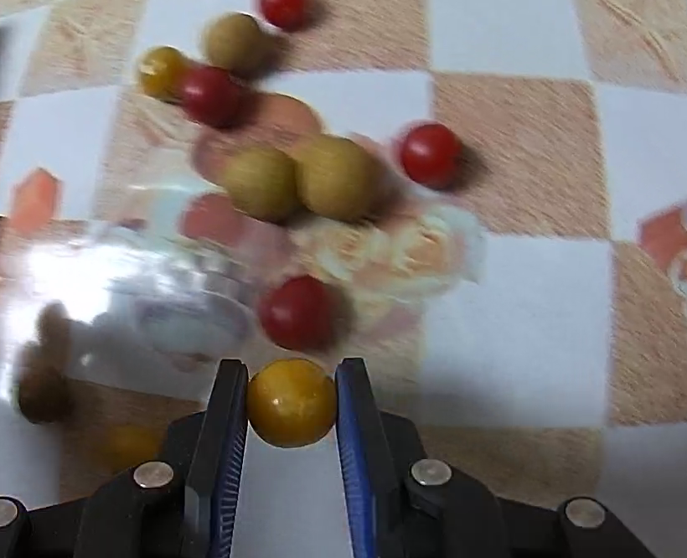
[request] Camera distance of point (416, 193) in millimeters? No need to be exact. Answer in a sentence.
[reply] It's about 176 millimetres away.
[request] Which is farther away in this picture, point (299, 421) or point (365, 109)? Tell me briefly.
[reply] Probably point (365, 109).
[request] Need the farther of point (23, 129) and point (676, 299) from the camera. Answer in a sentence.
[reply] Point (23, 129) sits farther back.
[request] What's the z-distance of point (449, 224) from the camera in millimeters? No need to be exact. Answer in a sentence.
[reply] The camera is 173 millimetres from point (449, 224).
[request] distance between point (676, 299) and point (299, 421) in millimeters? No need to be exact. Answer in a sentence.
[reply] I'd say 141 millimetres.
